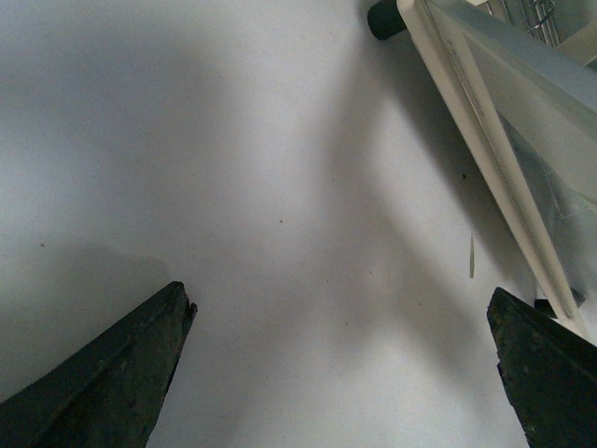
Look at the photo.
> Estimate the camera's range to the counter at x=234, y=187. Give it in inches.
4.7 inches.
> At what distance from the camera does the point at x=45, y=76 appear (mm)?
85 millimetres.
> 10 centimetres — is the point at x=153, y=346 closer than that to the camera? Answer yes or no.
Yes.
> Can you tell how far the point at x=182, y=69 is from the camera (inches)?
4.4 inches.
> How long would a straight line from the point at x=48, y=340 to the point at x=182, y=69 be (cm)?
8.1 centimetres.
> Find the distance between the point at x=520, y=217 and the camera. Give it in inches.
9.0 inches.
